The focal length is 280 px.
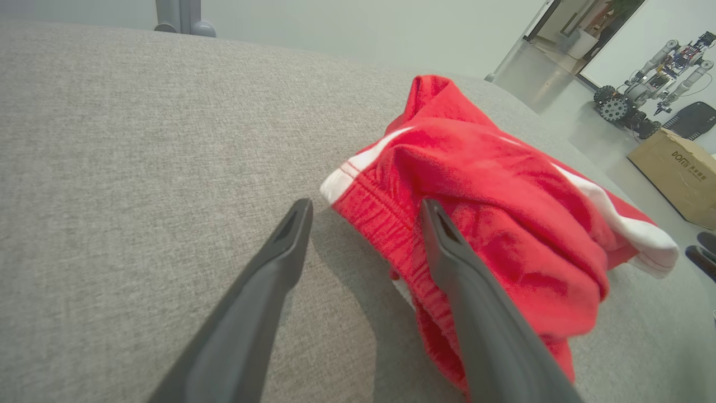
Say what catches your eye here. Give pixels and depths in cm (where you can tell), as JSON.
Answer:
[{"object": "cardboard box", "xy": [677, 173]}, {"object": "red hem", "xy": [380, 218], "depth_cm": 10.6}]

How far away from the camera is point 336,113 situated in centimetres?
21.3

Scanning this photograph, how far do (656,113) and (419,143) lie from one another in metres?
4.053

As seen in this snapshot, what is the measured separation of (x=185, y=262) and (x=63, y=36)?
7.73 inches

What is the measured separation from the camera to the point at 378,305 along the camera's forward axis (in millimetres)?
126

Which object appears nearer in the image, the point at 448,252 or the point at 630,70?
the point at 448,252

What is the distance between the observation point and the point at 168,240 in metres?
0.110

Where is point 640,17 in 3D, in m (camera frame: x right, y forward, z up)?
(3.281, 2.964, 2.031)

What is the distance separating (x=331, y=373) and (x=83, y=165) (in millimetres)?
140

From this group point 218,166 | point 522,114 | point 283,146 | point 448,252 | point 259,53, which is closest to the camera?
point 448,252

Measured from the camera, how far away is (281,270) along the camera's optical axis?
7.7cm

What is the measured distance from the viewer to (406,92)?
0.296m

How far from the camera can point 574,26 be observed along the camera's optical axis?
3.882m

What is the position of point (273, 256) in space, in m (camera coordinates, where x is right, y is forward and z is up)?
(-0.024, 0.078, -0.019)

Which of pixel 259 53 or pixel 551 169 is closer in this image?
pixel 551 169

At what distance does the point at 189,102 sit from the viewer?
0.165m

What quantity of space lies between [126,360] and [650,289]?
38.9 centimetres

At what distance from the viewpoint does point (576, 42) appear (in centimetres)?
385.9
